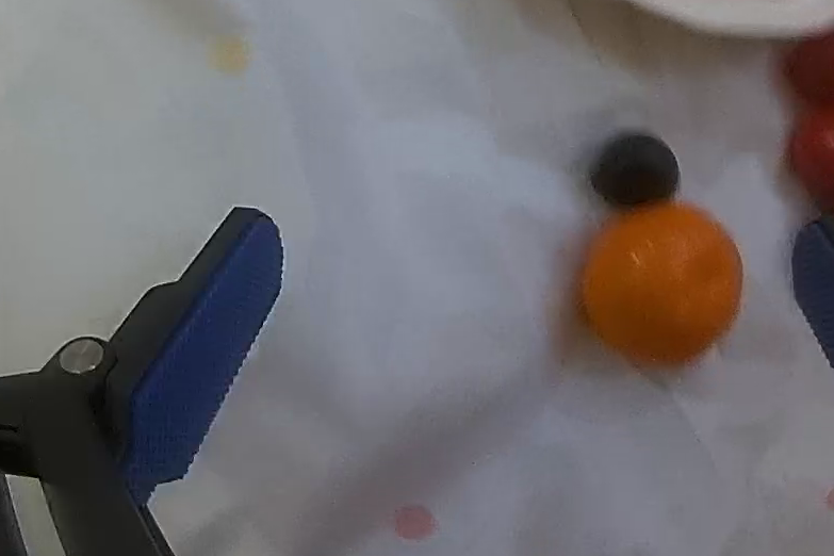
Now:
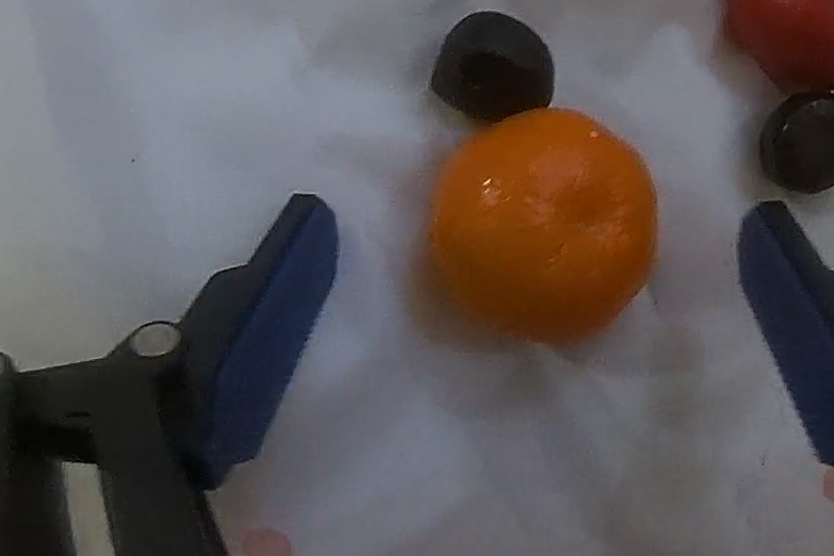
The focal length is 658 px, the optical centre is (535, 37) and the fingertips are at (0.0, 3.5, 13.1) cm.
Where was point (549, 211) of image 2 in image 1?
[682, 272]
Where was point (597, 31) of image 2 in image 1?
[698, 151]
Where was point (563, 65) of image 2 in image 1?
[683, 173]
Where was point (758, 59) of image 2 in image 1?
[807, 183]
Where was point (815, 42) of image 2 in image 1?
out of view
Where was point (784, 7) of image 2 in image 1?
[830, 148]
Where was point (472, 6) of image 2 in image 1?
[622, 123]
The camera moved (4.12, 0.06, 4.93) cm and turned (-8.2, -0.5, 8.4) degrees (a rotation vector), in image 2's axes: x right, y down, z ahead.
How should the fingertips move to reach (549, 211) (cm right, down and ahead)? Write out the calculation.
In image 1: (682, 272)
Lens distortion: too large to triangulate
Depth: about 10.6 cm
Right of the camera = (x - centre x) * depth / focal length = (549 - 535) * 10.6 / 658 = 0.2 cm
Down from the camera = (y - centre y) * depth / focal length = (211 - 37) * 10.6 / 658 = 2.8 cm
From the fingertips = (right, down, depth) - fingertips = (0.2, 2.8, 10.6) - (0.0, 3.5, 13.1) = (0.2, -0.7, -2.5) cm
Between the fingers? maybe
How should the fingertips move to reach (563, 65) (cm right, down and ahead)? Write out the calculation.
In image 1: (683, 173)
Lens distortion: small
Corrected for the turn = (683, 173) rotated by (8.2, 0.5, -8.4) degrees = (698, 55)
Disparity in x = 698 - 563 = 135 px
Pixels from centre = 698 - 535 = 163 px
Depth = (focal length * move right - pixels from centre * move ahead) / disparity = (658 * 4.12 - 163 * 4.93) / 135 = (2710.96 - 803.59) / 135 = 1907.37 / 135 = 14.1 cm
Right of the camera = (x - centre x) * depth / focal length = (563 - 535) * 14.1 / 658 = 0.6 cm
Down from the camera = (y - centre y) * depth / focal length = (65 - 37) * 14.1 / 658 = 0.6 cm
From the fingertips = (right, down, depth) - fingertips = (0.6, 0.6, 14.1) - (0.0, 3.5, 13.1) = (0.6, -2.9, 1.0) cm
Between the fingers? no
